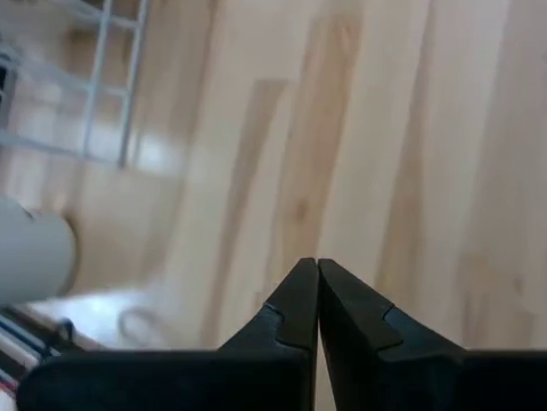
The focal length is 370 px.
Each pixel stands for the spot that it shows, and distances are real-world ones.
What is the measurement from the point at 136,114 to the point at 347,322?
1.170 feet

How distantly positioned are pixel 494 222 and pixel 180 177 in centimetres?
24.9

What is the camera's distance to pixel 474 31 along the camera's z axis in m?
0.224

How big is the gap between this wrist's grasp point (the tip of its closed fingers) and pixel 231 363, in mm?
77

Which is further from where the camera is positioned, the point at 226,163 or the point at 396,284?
the point at 226,163

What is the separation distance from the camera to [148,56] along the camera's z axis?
374 millimetres

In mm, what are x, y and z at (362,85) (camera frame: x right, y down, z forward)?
(63, -84, 258)

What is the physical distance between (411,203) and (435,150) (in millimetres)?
37

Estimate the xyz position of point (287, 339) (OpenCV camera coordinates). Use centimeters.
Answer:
(0.2, 2.2, 6.0)

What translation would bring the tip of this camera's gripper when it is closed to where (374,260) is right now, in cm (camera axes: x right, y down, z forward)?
(5.4, 1.6, 13.3)

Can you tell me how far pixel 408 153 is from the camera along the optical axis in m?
0.238

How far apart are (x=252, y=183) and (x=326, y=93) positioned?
8.9 cm

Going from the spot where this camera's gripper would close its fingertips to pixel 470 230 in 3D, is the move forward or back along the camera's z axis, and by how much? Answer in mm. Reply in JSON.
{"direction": "forward", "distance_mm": 106}

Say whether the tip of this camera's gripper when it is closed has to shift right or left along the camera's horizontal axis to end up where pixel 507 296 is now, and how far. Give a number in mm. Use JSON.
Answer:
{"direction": "right", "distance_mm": 119}

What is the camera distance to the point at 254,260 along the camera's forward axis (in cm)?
28.8

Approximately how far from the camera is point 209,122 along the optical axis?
0.326m

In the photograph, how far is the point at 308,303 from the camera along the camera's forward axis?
0.075 meters

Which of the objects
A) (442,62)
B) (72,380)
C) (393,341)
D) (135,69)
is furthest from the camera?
(135,69)

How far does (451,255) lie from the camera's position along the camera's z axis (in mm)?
219

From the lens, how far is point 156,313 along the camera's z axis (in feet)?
1.097

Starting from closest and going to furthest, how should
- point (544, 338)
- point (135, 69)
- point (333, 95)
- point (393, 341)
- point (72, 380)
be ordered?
1. point (72, 380)
2. point (393, 341)
3. point (544, 338)
4. point (333, 95)
5. point (135, 69)

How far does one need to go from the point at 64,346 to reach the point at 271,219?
0.270m

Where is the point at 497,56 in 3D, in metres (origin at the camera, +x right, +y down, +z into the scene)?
(0.134, -0.089, 0.217)

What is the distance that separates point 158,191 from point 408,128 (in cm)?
22.7

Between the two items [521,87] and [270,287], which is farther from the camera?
[270,287]

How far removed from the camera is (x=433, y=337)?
62 millimetres

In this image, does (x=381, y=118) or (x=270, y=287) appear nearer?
(x=381, y=118)
